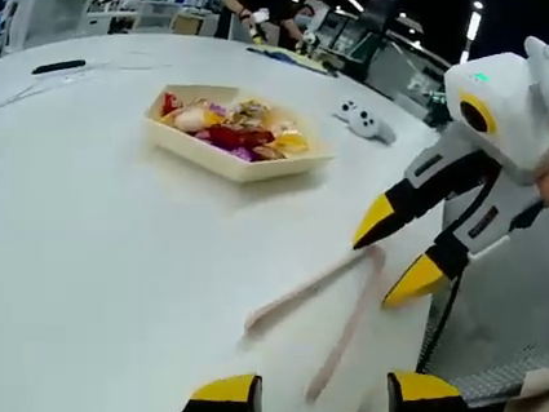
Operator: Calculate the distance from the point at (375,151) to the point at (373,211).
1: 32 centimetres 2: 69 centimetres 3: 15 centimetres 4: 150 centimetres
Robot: 1
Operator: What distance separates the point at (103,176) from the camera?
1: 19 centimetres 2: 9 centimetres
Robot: 1
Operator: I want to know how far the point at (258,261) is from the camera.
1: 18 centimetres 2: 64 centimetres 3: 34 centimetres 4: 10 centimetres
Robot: 1
